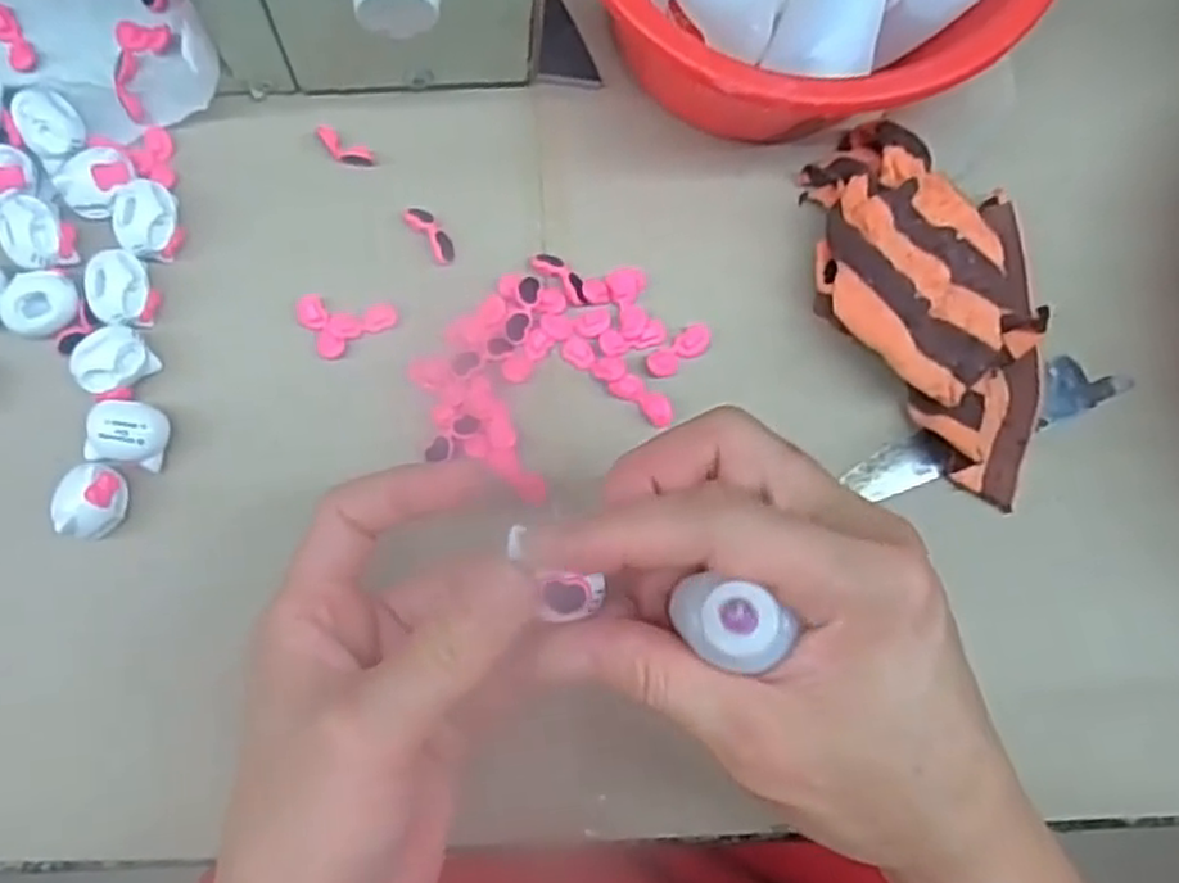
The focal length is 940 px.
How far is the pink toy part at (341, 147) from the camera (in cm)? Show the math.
Opposite edges: (315, 131), (375, 164)
Actual span ≈ 2.5 cm
Span in pixels = √((375 - 315)² + (164 - 131)²) = 68 px
Distance from the camera = focal length × actual span / span in pixels = 940 × 2.5 / 68 = 34.6 cm
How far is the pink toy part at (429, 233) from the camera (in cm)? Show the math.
Opposite edges: (408, 207), (452, 263)
Actual span ≈ 2.5 cm
Span in pixels = √((452 - 408)² + (263 - 207)²) = 71 px
Distance from the camera = focal length × actual span / span in pixels = 940 × 2.5 / 71 = 33.1 cm
